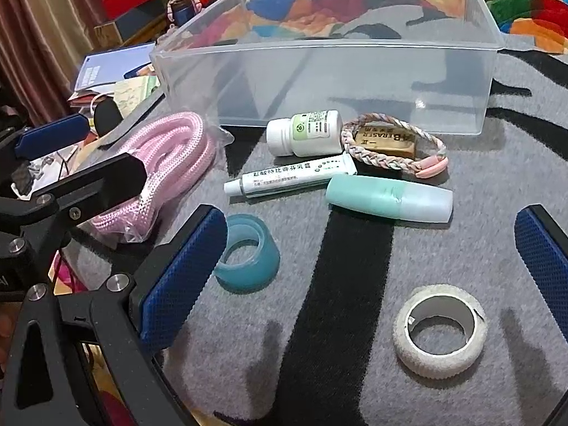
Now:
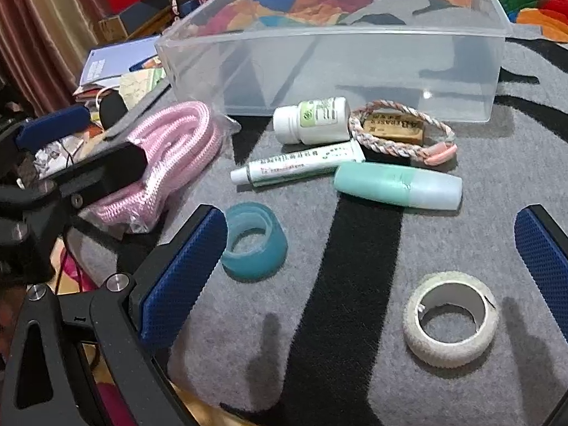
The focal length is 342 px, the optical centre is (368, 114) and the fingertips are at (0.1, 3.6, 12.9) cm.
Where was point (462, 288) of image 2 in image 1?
[451, 301]
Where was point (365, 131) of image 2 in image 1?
[357, 144]
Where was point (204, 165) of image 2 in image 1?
[197, 177]
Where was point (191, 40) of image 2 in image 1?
[185, 51]
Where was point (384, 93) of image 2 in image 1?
[376, 106]
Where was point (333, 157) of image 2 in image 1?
[325, 170]
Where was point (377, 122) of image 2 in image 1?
[369, 135]
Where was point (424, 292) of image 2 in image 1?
[414, 305]
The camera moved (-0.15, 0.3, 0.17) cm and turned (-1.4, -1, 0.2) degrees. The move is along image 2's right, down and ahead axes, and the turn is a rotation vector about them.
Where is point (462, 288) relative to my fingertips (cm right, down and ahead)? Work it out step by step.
In image 1: (451, 301)
Lens distortion: too large to triangulate
Estimated depth ≈ 12.6 cm
Right of the camera ≈ 3.9 cm
Down from the camera ≈ 7.3 cm
Offset = (right, down, depth) - fingertips = (3.9, 7.3, 12.6) - (0.1, 3.6, 12.9) = (3.8, 3.7, -0.3) cm
Between the fingers? no
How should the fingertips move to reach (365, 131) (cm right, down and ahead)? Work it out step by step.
In image 1: (357, 144)
Lens distortion: small
Without the rotation = (357, 144) rotated by (1.4, 1, -0.2) degrees = (363, 136)
Shift in y = 136 - 131 = 5 px, too small to triangulate
Estimated depth ≈ 22.2 cm
Right of the camera = (x - centre x) · depth / focal length = (365 - 368) · 22.2 / 342 = -0.2 cm
Down from the camera = (y - centre y) · depth / focal length = (131 - 114) · 22.2 / 342 = 1.1 cm
Offset = (right, down, depth) - fingertips = (-0.2, 1.1, 22.2) - (0.1, 3.6, 12.9) = (-0.3, -2.5, 9.3) cm
Between the fingers? no
